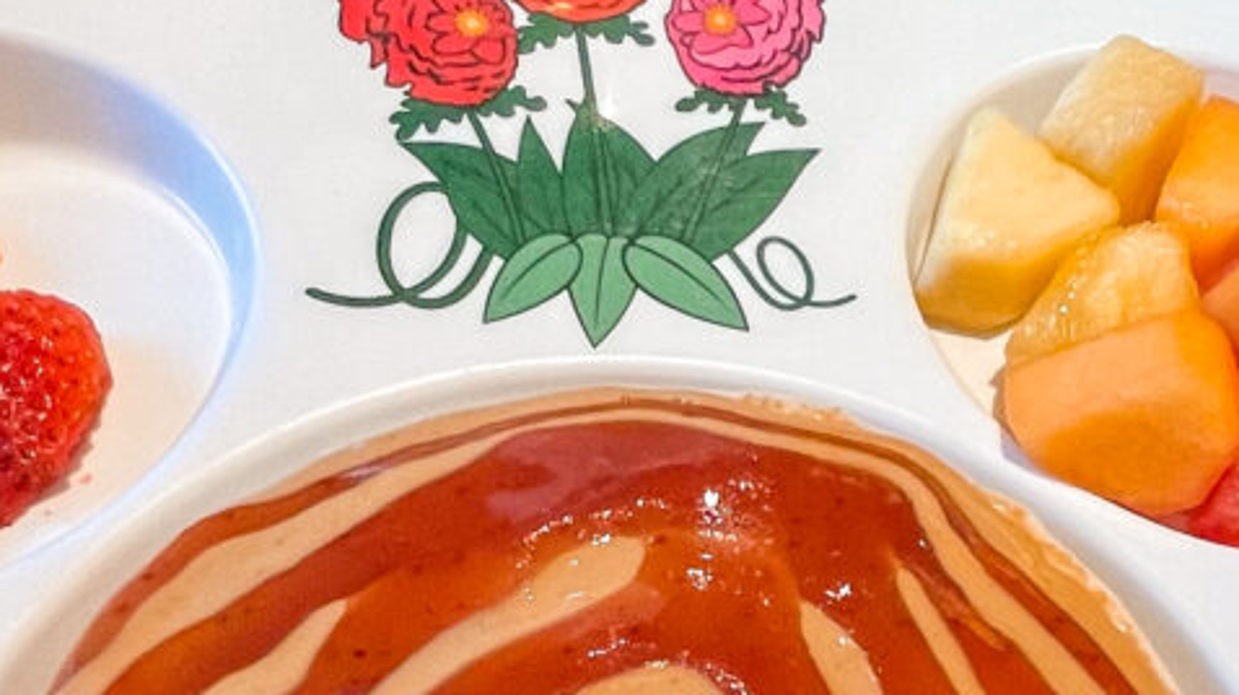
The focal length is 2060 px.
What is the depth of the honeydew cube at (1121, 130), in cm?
29.1
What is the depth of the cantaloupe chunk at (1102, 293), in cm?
27.8
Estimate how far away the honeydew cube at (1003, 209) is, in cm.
28.9
